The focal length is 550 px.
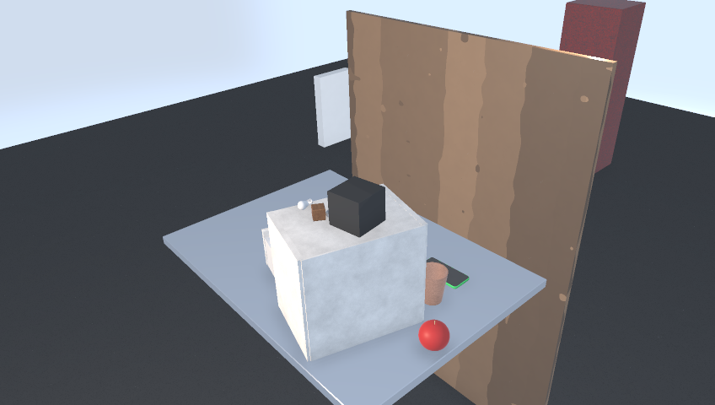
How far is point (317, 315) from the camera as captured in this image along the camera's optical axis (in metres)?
1.274

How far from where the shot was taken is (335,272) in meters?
1.239

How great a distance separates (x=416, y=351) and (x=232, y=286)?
1.878ft

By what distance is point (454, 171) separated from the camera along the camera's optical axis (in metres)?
1.886

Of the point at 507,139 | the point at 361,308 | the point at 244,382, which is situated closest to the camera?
the point at 361,308

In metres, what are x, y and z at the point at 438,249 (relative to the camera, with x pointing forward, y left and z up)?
(1.724, -0.251, -0.146)

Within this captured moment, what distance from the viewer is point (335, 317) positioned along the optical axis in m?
1.300

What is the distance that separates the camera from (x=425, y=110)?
188.9 cm

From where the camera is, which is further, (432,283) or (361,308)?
(432,283)

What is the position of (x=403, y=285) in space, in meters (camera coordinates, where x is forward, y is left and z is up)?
(1.350, -0.112, -0.203)

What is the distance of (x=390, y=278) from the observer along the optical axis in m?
1.320

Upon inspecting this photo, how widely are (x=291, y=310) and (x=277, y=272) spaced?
106 millimetres

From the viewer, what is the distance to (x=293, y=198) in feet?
6.671

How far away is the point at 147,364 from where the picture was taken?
249.5 centimetres

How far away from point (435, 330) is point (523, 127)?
2.196ft

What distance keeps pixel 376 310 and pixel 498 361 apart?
0.910 meters

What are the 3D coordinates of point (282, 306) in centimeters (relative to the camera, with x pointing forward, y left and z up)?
(145.7, 19.7, -27.4)

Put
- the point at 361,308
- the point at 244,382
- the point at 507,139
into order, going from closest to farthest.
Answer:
the point at 361,308, the point at 507,139, the point at 244,382

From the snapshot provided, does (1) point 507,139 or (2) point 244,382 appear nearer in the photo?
(1) point 507,139

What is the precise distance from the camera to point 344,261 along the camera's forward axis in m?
1.236

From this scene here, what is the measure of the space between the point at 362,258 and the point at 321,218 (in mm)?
148

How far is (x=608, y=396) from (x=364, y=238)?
1.600m
